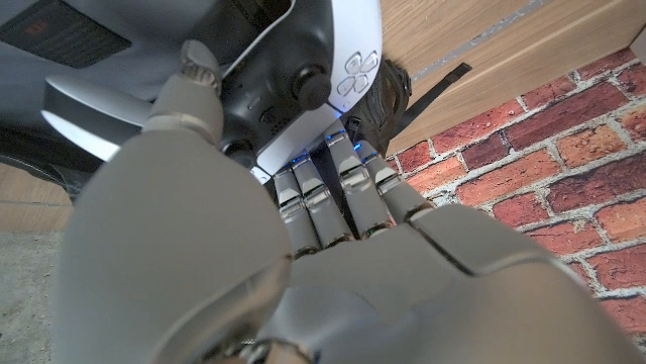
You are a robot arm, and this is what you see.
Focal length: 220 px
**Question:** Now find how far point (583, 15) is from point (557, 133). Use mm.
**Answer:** 218

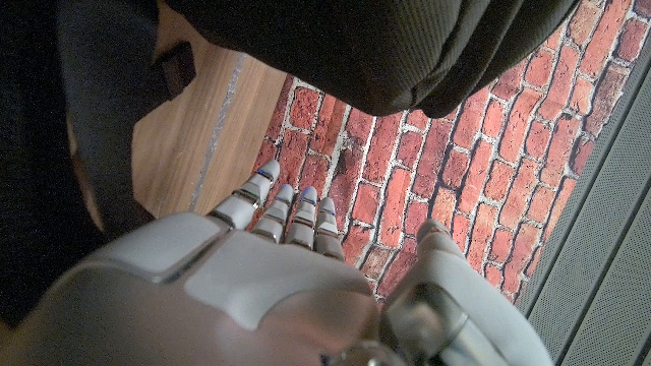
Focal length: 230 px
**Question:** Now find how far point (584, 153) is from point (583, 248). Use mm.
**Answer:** 907

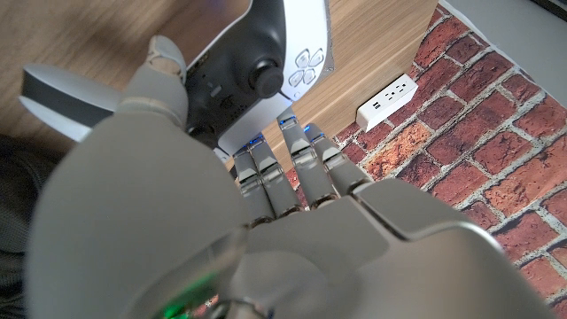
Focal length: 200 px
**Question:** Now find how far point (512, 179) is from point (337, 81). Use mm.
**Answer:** 426

